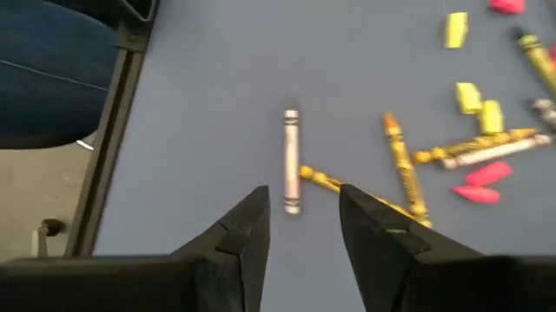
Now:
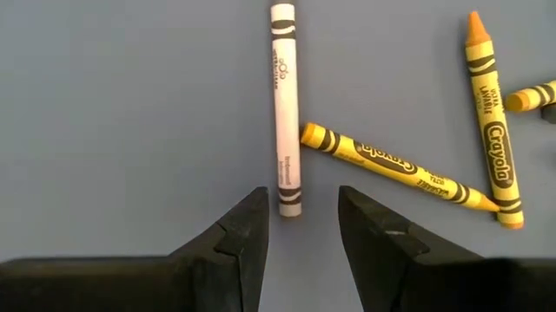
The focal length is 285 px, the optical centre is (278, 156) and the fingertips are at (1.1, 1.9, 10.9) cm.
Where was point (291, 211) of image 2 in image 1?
[294, 210]
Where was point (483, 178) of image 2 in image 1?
[403, 200]
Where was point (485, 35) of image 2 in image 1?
[395, 124]
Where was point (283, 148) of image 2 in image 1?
[289, 176]
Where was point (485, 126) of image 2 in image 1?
[397, 170]
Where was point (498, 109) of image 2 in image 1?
[404, 161]
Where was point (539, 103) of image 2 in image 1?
[430, 158]
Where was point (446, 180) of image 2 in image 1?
[382, 199]
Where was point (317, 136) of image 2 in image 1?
[307, 172]
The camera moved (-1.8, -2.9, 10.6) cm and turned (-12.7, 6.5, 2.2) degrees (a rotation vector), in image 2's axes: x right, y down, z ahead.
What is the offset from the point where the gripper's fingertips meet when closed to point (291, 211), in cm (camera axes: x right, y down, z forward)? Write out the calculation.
Same point in image 1: (294, 210)
Lens distortion: small
Without the rotation = (294, 210) rotated by (12.7, -6.5, -2.2) degrees = (262, 146)
Disparity in y = 146 - 211 = -65 px
Pixels from centre = 146 - 156 = -10 px
Depth = (focal length × move down - pixels from centre × move ahead) / disparity = (285 × (-2.9) - (-10) × 10.6) / (-65) = (-826.5 - (-106)) / (-65) = -720.5 / (-65) = 11.1 cm
Right of the camera = (x - centre x) × depth / focal length = (291 - 278) × 11.1 / 285 = 0.5 cm
Down from the camera = (y - centre y) × depth / focal length = (211 - 156) × 11.1 / 285 = 2.1 cm
Offset = (right, down, depth) - fingertips = (0.5, 2.1, 11.1) - (1.1, 1.9, 10.9) = (-0.6, 0.2, 0.2) cm
Would the fingertips close on that exact spot? yes
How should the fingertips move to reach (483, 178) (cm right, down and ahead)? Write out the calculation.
Same point in image 1: (403, 200)
Lens distortion: small
Without the rotation = (403, 200) rotated by (12.7, -6.5, -2.2) degrees = (366, 132)
Disparity in x = 366 - 483 = -117 px
Pixels from centre = 366 - 278 = 88 px
Depth = (focal length × move right - pixels from centre × move ahead) / disparity = (285 × (-1.8) - 88 × 10.6) / (-117) = (-513 - 932.8) / (-117) = -1445.8 / (-117) = 12.4 cm
Right of the camera = (x - centre x) × depth / focal length = (483 - 278) × 12.4 / 285 = 8.9 cm
Down from the camera = (y - centre y) × depth / focal length = (178 - 156) × 12.4 / 285 = 1.0 cm
Offset = (right, down, depth) - fingertips = (8.9, 1.0, 12.4) - (1.1, 1.9, 10.9) = (7.8, -0.9, 1.5) cm
Would the fingertips close on that exact spot? no
